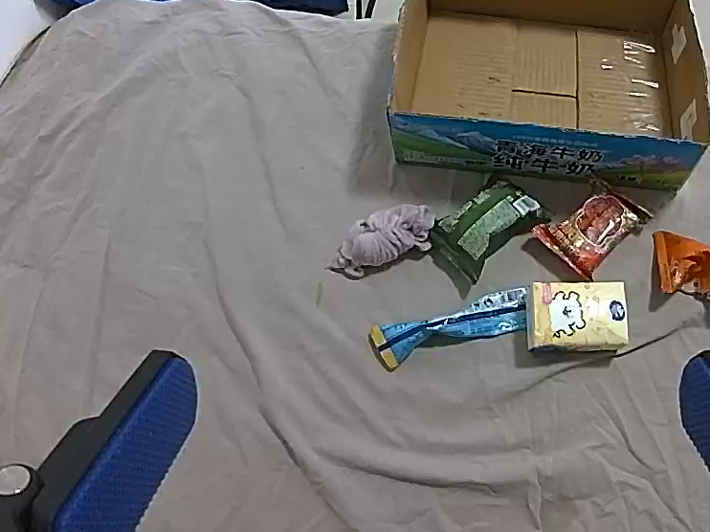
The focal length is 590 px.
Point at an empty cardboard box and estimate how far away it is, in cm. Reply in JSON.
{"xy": [689, 82], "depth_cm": 64.1}
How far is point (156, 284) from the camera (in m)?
0.596
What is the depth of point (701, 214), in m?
0.632
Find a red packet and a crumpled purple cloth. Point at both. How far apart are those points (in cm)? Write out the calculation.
Red packet: at (591, 232), depth ≈ 60.8 cm
Crumpled purple cloth: at (381, 237), depth ≈ 59.5 cm
Gap across the image ≈ 22.1 cm
Depth gap = 60.8 − 59.5 = 1.3 cm
Total distance = √(gap across the image² + depth gap²) = √(22.1² + 1.3²) = 22.1 cm
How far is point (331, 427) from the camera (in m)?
0.523
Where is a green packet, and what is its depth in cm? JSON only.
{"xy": [486, 223], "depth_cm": 59.8}
